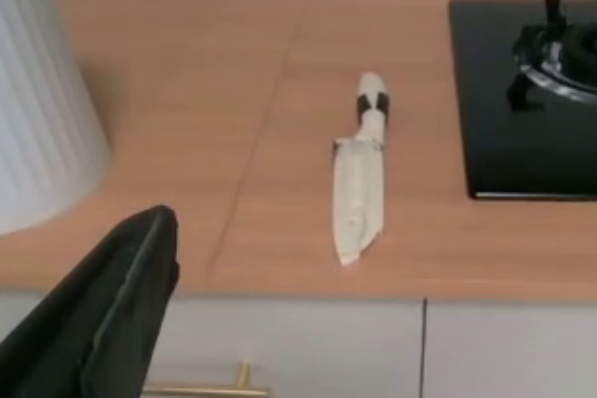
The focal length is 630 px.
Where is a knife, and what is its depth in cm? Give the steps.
Position in the image: (361, 149)
Edge pixels: (335, 168), (383, 170)
Apparent size = √((383 − 335)² + (170 − 168)²) = 48 px
Physical size ≈ 4.0 cm
Distance from the camera = focal length × physical size / apparent size = 630 × 4.0 / 48 = 52.5 cm
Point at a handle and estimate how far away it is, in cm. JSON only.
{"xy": [242, 391], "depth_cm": 53.1}
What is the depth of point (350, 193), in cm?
49.3
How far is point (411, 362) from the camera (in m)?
0.515
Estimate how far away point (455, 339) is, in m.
0.486
